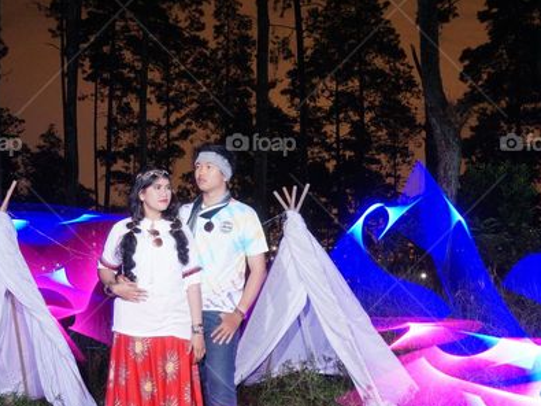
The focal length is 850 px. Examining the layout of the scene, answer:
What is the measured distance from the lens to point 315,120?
36.1 m

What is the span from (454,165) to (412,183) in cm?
383

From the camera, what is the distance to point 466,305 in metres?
10.8

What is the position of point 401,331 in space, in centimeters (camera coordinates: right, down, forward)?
(162, 158, 1064)

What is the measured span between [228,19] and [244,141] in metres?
5.59

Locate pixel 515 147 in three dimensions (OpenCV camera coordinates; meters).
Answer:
(4.07, -0.93, 14.24)

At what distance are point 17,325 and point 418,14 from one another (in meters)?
8.39

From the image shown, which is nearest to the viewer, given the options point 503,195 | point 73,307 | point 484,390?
point 484,390

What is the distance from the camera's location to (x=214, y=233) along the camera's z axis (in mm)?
5562

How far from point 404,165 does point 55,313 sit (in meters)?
32.2

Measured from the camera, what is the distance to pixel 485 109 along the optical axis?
33.8 m

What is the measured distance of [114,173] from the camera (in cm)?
4025

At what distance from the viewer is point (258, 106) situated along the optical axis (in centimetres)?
1980

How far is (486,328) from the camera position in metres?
9.92

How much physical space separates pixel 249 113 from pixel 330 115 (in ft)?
16.9

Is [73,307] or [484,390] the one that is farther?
[73,307]

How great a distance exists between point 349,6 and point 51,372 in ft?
77.3

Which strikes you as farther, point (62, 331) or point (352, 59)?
point (352, 59)

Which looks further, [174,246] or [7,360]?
[7,360]

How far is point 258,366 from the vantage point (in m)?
7.95

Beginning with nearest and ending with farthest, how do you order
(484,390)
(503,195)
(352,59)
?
1. (484,390)
2. (503,195)
3. (352,59)

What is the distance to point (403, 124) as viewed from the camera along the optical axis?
1413 inches

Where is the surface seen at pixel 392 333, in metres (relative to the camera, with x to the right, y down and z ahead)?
(1.50, 1.61, 10.62)
